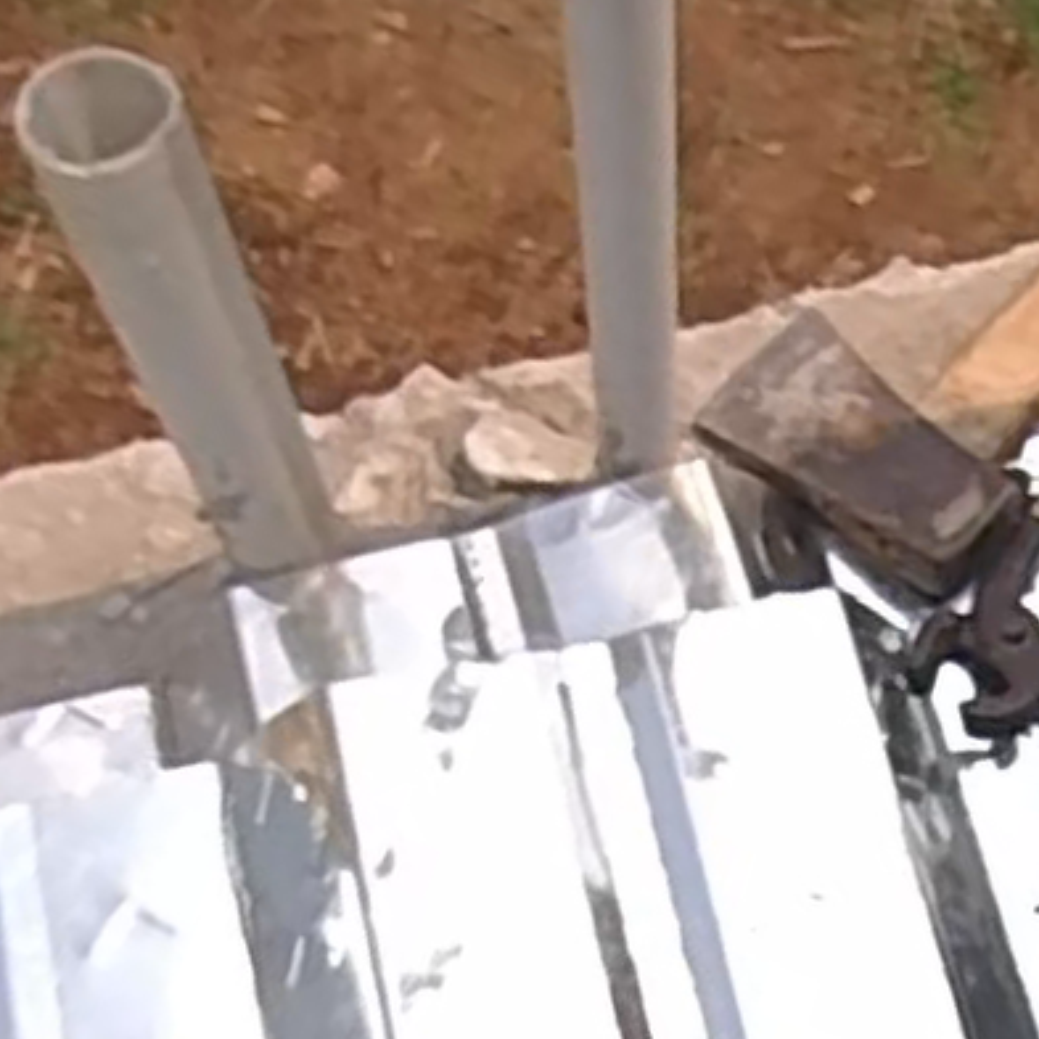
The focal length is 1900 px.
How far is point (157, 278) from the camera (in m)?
0.425
